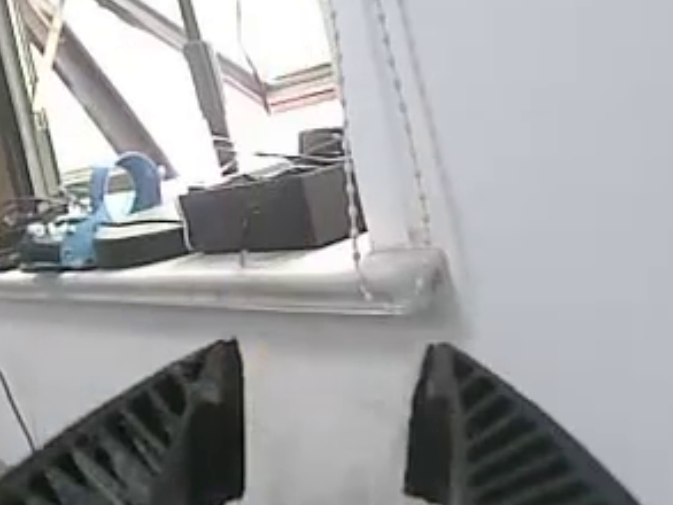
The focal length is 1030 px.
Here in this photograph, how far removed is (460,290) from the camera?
0.59 metres

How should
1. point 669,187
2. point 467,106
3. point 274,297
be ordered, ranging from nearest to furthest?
point 669,187, point 467,106, point 274,297

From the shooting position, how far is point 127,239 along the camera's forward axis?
0.89 meters

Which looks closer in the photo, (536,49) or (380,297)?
(536,49)

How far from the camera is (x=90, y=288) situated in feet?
3.03

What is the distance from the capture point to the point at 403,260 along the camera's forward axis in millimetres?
598

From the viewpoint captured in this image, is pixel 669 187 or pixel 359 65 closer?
pixel 669 187

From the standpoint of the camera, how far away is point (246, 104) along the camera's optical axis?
104.1 centimetres

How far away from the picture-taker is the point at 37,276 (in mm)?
1025

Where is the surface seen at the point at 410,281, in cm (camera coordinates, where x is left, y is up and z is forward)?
(-4.2, -1.6, 59.4)

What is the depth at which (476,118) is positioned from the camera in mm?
553

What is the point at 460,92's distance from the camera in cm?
55.7

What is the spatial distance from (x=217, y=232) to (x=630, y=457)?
37.7 cm

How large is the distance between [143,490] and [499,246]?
47.9 centimetres

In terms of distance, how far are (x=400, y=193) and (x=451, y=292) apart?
6.4 centimetres

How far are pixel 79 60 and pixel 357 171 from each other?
0.97m

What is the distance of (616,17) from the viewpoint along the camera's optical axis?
18.69 inches

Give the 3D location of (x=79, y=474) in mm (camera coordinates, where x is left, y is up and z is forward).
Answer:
(24, -20, 98)

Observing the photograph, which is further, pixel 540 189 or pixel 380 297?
pixel 380 297

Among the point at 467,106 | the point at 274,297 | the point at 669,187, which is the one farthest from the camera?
the point at 274,297

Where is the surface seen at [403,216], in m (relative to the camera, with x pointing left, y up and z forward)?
(-0.039, 0.021, 0.604)

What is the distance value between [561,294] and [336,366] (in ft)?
0.67

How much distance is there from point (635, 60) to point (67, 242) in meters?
0.66
